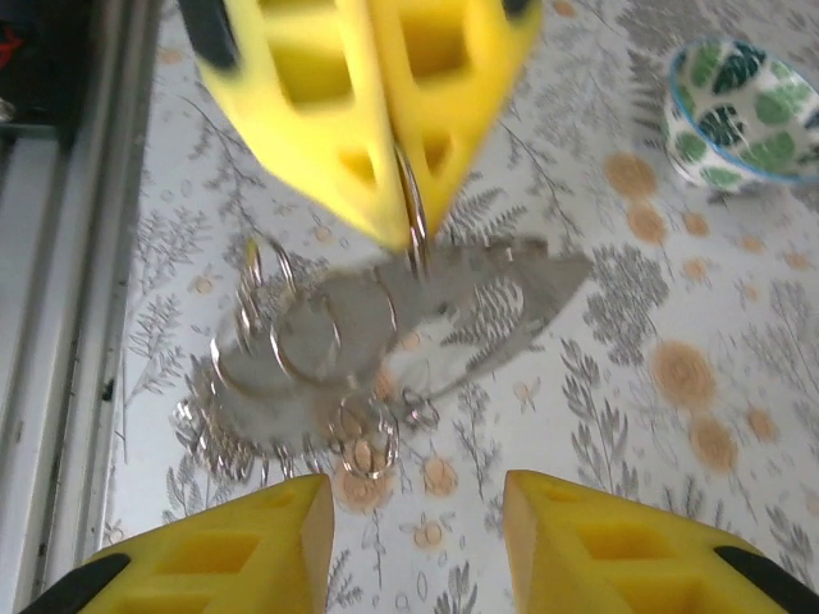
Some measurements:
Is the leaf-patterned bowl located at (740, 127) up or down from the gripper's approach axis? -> Up.
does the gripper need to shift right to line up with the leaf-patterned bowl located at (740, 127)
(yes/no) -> Yes.
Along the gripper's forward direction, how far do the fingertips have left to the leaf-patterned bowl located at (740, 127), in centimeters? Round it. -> 33 cm.
